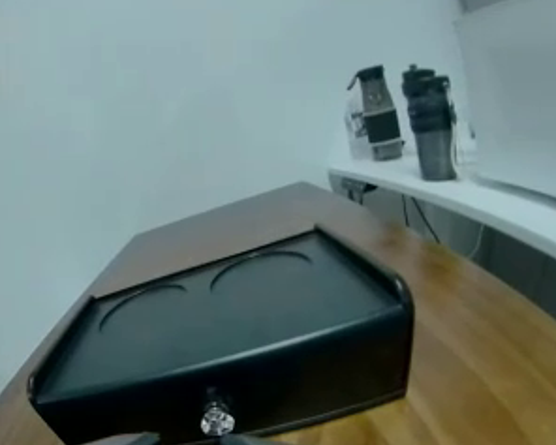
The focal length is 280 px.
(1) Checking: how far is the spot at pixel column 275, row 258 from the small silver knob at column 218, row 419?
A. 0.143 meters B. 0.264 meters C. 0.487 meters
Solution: A
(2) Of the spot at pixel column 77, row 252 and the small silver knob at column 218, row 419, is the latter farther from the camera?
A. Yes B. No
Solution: B
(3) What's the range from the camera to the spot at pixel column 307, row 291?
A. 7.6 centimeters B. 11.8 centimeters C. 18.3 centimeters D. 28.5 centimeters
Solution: C
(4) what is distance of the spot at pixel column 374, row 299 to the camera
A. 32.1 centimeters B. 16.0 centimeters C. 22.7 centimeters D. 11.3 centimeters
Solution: B
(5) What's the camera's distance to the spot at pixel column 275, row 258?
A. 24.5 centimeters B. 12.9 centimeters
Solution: A
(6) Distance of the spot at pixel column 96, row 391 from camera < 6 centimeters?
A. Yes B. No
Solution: B
